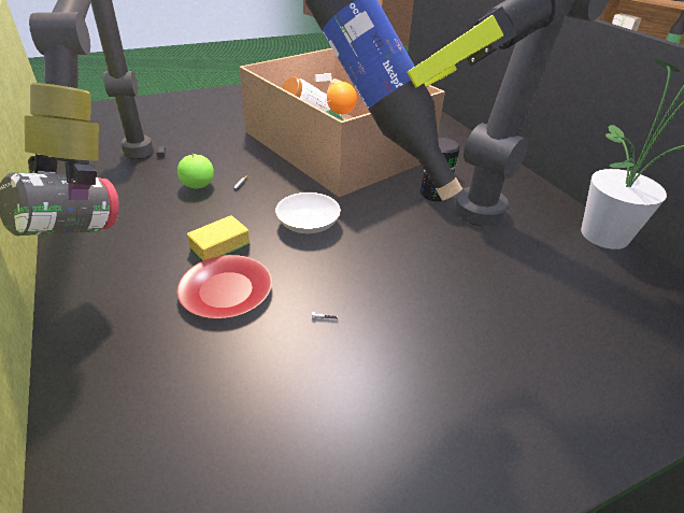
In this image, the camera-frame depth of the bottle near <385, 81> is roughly 56.9 centimeters.
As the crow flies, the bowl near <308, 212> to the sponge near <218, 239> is 20.9 centimeters.
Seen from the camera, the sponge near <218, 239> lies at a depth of 84.3 centimeters.
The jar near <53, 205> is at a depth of 64.7 centimeters.
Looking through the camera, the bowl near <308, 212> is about 97.7 centimeters away.
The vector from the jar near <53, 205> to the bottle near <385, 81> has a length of 47.3 centimeters.
